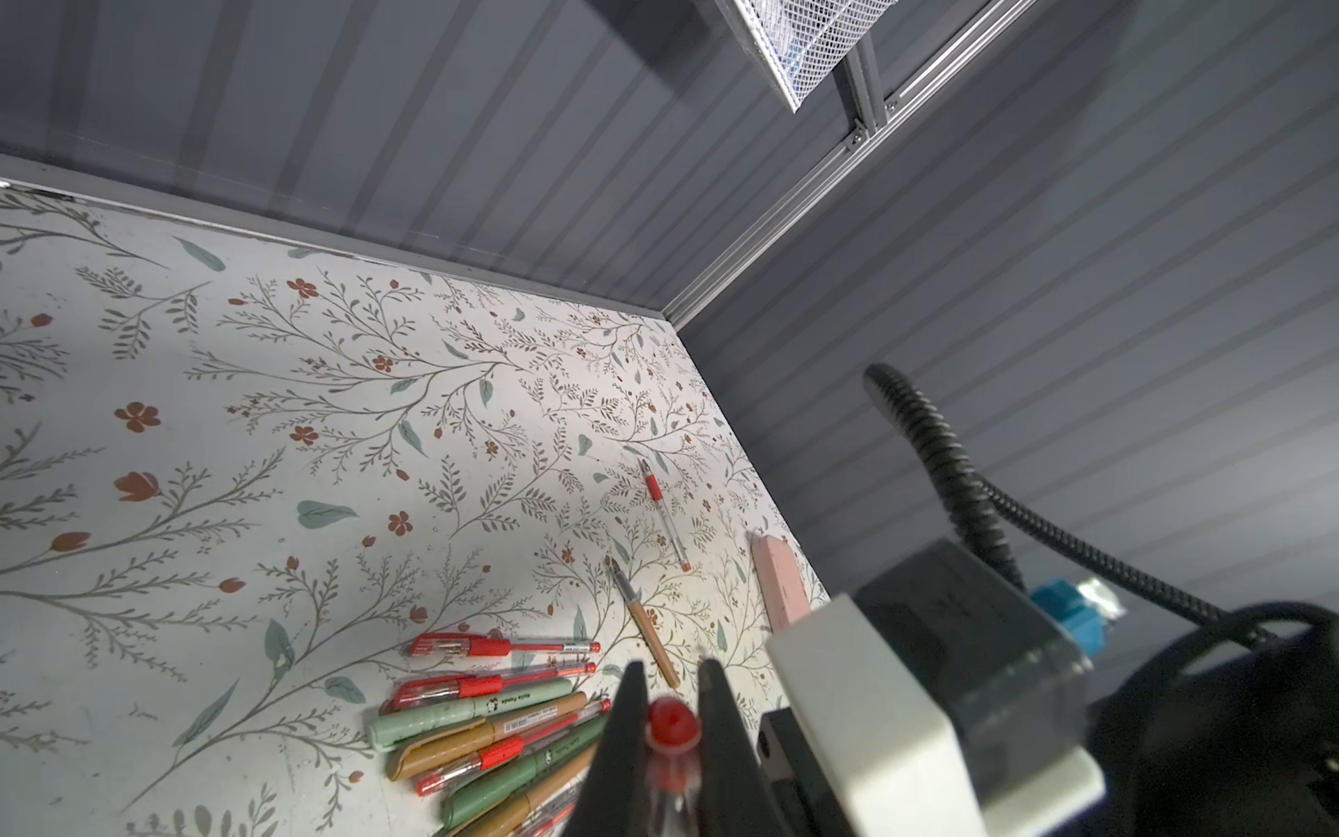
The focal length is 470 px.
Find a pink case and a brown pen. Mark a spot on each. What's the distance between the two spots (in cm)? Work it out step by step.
Pink case: pixel (774, 556), depth: about 64.9 cm
Brown pen: pixel (439, 748), depth: about 26.6 cm
Difference in the image plane: about 27.6 cm
Depth difference = 64.9 - 26.6 = 38.3 cm
Total distance = sqrt(difference in the image plane^2 + depth difference^2) = sqrt(27.6^2 + 38.3^2) = 47.2 cm
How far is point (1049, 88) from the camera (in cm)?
64.5
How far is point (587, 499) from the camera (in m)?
0.480
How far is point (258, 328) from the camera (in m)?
0.323
